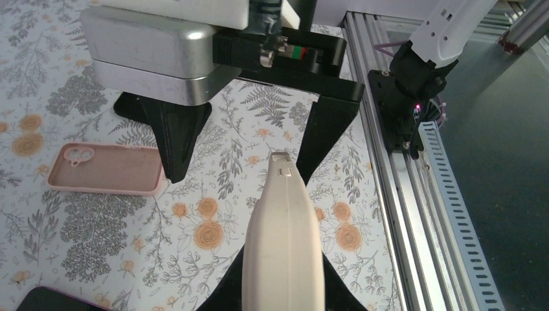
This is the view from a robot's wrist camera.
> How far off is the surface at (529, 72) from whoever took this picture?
about 26.9 in
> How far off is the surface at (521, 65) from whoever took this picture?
about 27.4 in
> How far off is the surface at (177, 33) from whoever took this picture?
about 3.2 in
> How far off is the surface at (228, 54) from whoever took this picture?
about 3.7 in
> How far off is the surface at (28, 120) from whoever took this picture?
about 17.1 in
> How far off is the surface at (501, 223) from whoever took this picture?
about 18.0 in
